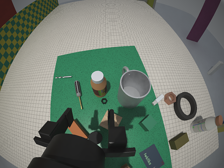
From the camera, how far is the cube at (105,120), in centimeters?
23.2 cm
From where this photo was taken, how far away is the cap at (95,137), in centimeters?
22.7 cm
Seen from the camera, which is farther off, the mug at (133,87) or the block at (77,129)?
the mug
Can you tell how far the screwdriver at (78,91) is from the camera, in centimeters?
29.8 cm
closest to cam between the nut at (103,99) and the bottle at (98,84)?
the bottle
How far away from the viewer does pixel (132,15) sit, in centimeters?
61.0 cm
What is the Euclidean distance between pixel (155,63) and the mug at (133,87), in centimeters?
16.1 cm
